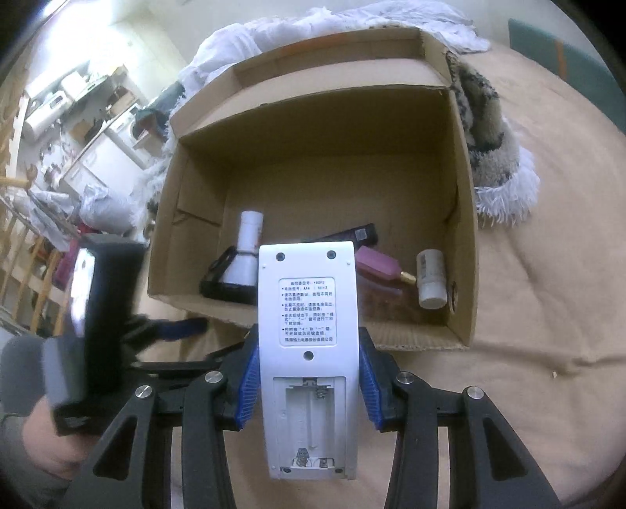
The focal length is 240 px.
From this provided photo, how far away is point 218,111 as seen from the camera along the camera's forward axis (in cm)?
22.4

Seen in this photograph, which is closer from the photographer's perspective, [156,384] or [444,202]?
[156,384]

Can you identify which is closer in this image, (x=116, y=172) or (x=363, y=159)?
(x=363, y=159)

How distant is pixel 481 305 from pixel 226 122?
11.99 inches

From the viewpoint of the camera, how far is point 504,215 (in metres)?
0.194

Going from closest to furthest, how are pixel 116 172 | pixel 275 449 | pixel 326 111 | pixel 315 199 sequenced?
pixel 275 449 < pixel 326 111 < pixel 315 199 < pixel 116 172

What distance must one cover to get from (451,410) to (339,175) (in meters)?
0.250

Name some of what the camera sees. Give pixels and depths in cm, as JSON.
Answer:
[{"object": "white remote control", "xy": [308, 352], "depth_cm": 10.0}, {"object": "cardboard box", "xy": [464, 234], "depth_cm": 13.5}]

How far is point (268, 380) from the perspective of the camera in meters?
0.098

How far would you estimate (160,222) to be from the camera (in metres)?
0.220

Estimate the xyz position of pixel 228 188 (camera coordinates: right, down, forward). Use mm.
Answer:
(-116, -116, 311)

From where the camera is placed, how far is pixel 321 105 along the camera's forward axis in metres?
0.170

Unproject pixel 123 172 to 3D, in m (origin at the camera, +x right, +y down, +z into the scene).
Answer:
(-2.114, -1.116, 1.924)

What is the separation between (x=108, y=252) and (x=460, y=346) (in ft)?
0.617

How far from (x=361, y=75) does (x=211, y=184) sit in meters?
0.222

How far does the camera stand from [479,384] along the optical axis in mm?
153

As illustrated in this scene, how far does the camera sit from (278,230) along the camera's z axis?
0.907ft

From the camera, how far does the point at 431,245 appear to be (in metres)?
0.211
